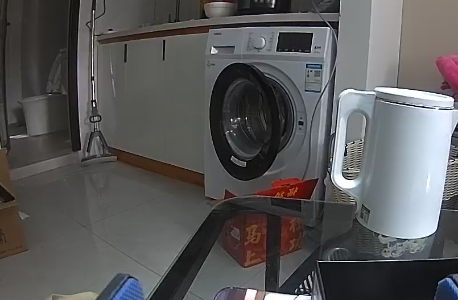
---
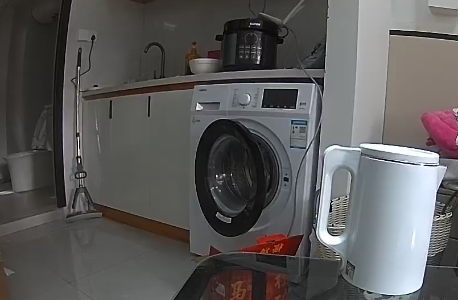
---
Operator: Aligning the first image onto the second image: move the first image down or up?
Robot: down
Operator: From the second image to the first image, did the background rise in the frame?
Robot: yes
